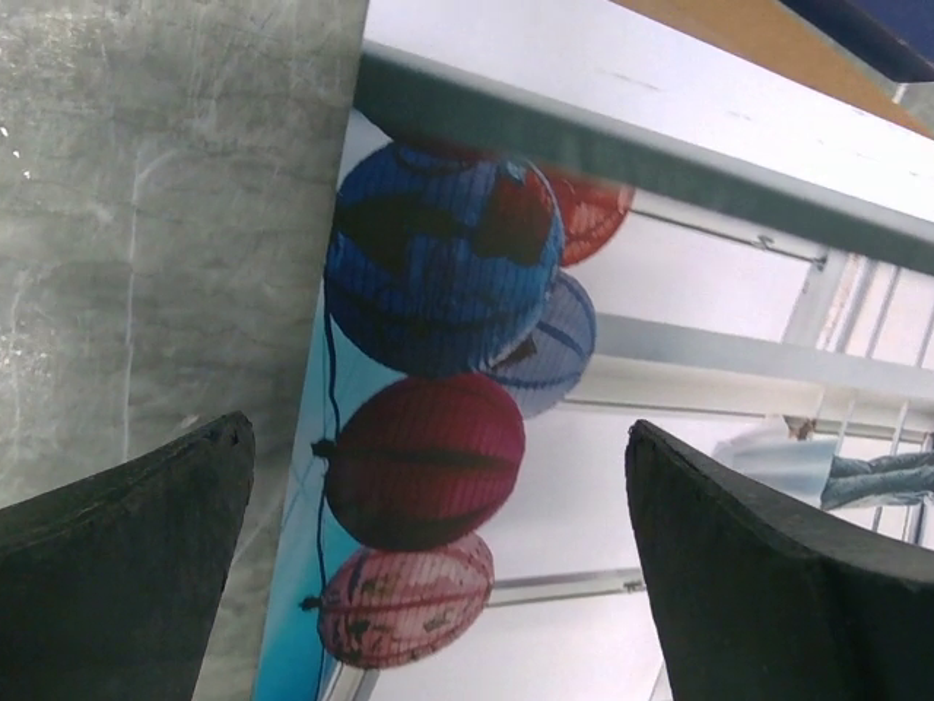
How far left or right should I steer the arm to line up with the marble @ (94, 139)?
Roughly 7.2 centimeters to the left for the marble @ (94, 139).

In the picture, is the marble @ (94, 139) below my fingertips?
No.

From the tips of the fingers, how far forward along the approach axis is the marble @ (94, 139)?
Looks like 3.7 centimeters.

